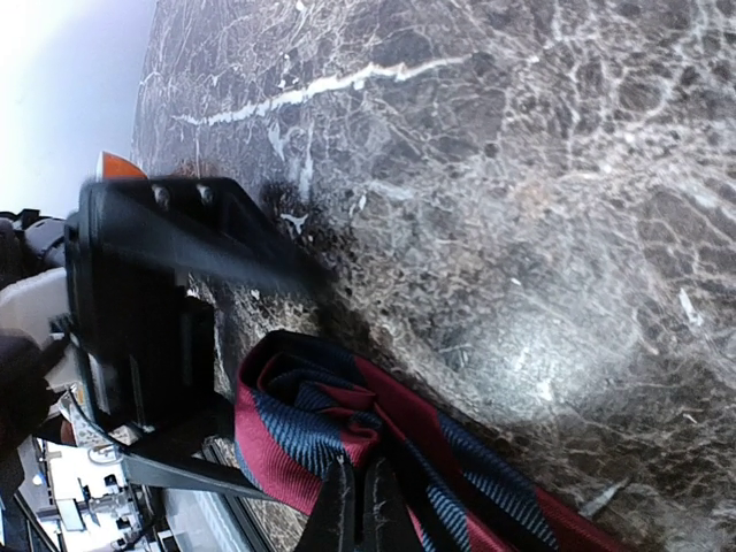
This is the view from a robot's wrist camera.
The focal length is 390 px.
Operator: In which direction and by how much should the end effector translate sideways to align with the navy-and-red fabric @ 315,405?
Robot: 1.1 centimeters to the left
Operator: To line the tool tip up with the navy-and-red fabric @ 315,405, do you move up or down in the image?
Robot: up
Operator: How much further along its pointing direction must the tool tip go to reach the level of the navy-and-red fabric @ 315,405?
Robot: 1.3 centimeters
